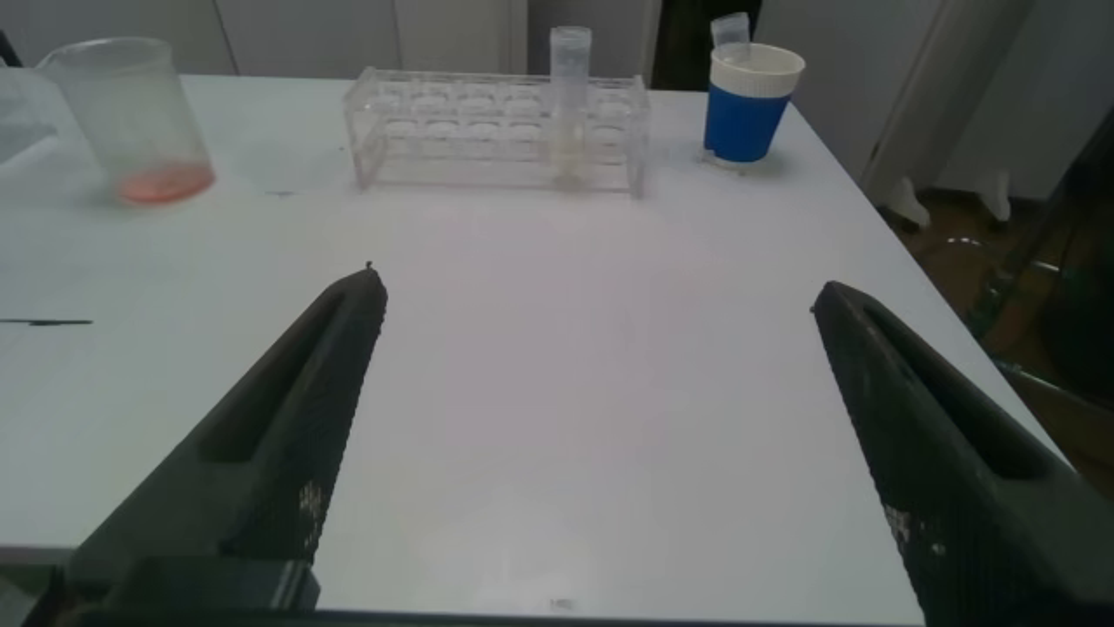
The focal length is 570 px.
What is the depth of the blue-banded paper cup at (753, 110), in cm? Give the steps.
True size: about 10.4 cm
Edges: (748, 161), (760, 43)
Size in the image = sqrt((760 - 748)^2 + (161 - 43)^2) = 119 px
Depth = focal length * true size / size in the image = 570 * 10.4 / 119 = 49.8 cm
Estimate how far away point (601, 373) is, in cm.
32.9
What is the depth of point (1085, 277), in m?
1.29
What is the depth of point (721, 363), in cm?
33.7
